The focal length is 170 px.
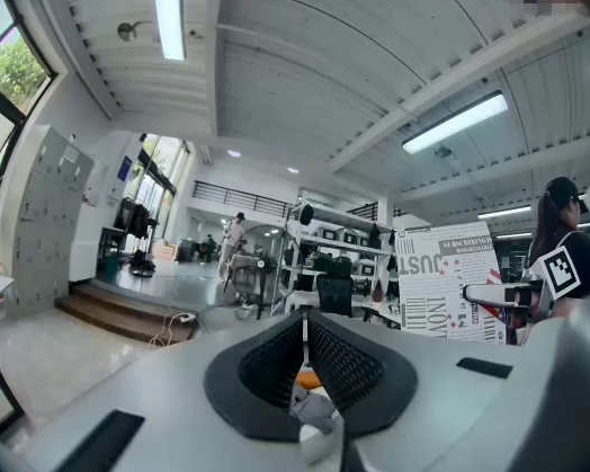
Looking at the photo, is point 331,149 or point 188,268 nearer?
point 331,149

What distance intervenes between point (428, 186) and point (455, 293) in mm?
3679

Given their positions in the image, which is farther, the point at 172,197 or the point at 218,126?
the point at 172,197

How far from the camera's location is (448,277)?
0.21m

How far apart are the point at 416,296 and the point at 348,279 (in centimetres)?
193.5

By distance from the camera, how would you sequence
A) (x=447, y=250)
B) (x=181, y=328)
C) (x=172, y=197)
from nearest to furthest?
(x=447, y=250) → (x=181, y=328) → (x=172, y=197)

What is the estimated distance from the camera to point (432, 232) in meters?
0.24

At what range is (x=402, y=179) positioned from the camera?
284.0 centimetres

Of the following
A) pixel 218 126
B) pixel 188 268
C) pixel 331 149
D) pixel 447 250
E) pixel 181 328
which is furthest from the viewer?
pixel 188 268

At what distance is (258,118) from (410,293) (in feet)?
8.38

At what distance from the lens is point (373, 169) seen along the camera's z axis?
276.5 cm

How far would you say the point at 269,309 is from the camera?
249.3 cm

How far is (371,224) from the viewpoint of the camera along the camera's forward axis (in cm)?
248.5

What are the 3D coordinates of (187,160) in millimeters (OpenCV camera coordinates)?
(-4625, -3164, 6259)

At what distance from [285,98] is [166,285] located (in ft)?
11.03

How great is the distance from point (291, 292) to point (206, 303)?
1.31m

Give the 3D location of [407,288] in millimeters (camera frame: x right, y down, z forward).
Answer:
(188, 92, 250)

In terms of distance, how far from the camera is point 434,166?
217.5cm

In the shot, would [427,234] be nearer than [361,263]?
Yes

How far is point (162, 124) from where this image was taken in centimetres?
195.1

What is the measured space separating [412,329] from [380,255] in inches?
112.36

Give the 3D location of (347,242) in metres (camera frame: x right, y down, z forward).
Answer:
(0.749, 0.101, 2.369)

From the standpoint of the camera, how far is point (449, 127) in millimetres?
1095
